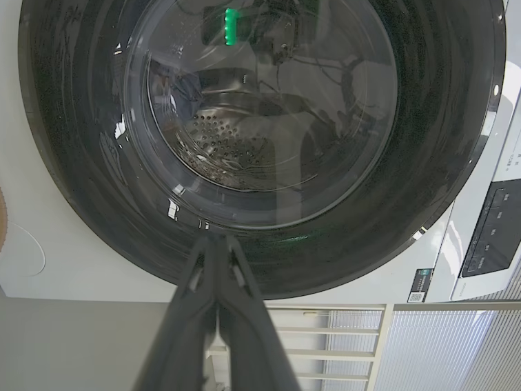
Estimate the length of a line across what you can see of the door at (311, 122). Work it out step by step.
Actual size ~ 42.1 cm
Opposite edges: (29, 122), (482, 122)
Size in pixels = 482 - 29 = 453 px
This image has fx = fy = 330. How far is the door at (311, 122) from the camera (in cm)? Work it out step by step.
Distance from the camera = focal length * actual size / size in pixels = 330 * 42.1 / 453 = 30.7 cm
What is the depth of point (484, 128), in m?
0.279
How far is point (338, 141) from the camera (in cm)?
35.6
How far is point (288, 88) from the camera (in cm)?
34.7
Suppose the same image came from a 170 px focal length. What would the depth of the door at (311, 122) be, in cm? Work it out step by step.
Distance from the camera = focal length * actual size / size in pixels = 170 * 42.1 / 453 = 15.8 cm
